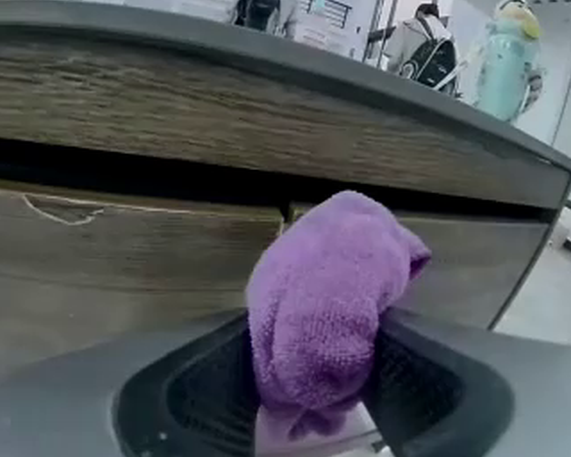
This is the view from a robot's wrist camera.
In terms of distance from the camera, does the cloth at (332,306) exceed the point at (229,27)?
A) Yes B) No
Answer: B
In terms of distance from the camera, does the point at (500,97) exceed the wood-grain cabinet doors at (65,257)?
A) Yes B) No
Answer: A
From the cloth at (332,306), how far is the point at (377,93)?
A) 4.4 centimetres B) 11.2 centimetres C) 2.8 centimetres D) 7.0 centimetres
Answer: B
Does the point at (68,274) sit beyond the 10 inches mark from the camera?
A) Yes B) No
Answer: B
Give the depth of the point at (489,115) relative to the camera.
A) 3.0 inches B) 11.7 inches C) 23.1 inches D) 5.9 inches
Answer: D
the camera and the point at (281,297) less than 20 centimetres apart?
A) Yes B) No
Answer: A
